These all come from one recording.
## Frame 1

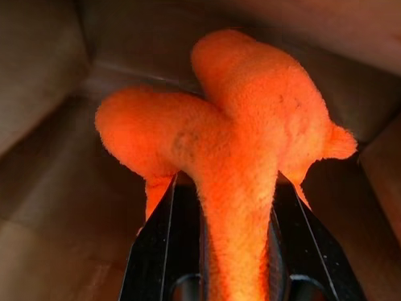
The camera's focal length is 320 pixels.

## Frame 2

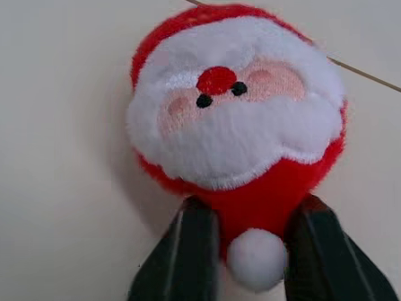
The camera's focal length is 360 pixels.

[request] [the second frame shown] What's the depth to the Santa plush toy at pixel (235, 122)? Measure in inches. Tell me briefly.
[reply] I'd say 3.1 inches.
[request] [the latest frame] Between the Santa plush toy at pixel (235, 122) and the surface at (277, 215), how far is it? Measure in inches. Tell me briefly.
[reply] It comes to 0.9 inches.
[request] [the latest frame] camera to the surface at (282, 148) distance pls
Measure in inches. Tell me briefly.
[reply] 3.1 inches or so.
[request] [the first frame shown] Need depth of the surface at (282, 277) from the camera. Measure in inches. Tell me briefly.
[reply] It's about 2.4 inches away.
